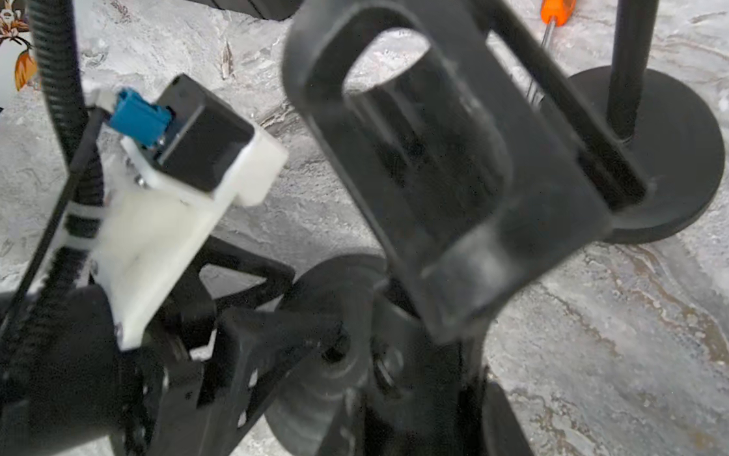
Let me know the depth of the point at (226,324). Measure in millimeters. 206 millimeters or so.
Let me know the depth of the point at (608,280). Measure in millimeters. 235 millimeters or so.
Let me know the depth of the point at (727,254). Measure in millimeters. 214 millimeters or so.
